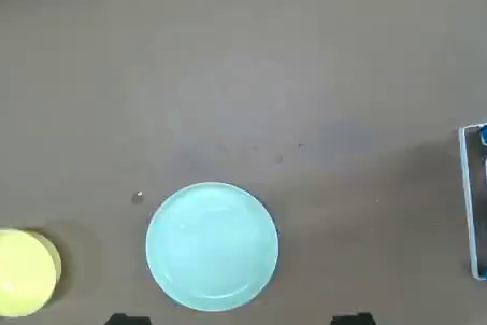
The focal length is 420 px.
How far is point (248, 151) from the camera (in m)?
0.586
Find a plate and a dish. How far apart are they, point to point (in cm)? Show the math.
Plate: pixel (211, 245), depth ≈ 59.5 cm
Dish: pixel (12, 271), depth ≈ 58.3 cm
Gap across the image ≈ 28.3 cm
Depth gap = 59.5 - 58.3 = 1.2 cm
Total distance = √(gap across the image² + depth gap²) = √(28.3² + 1.2²) = 28.3 cm
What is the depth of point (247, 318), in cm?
61.1
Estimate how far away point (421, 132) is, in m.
0.593
